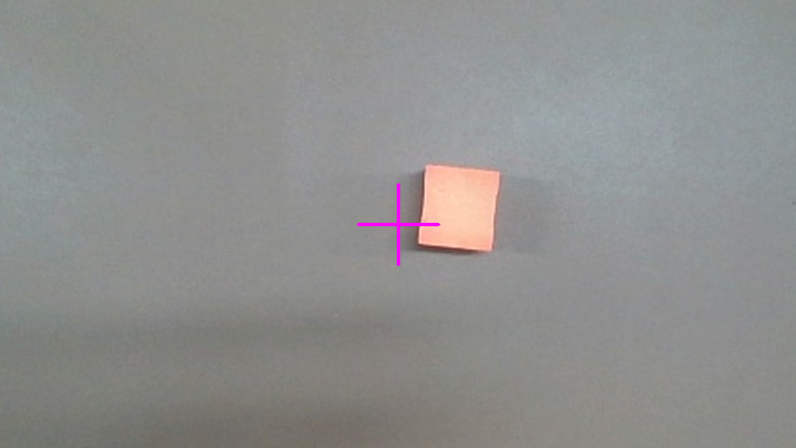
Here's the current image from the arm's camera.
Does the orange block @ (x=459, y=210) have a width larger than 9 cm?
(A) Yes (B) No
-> B
